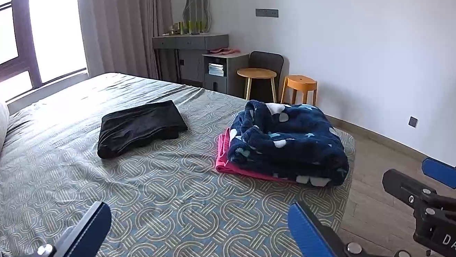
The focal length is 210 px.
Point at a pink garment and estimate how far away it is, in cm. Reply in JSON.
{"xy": [223, 165], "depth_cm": 45.4}
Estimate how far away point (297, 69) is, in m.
1.765
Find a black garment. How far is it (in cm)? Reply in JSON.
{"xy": [129, 129], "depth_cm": 61.4}
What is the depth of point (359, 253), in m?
0.060
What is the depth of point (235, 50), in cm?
203.8
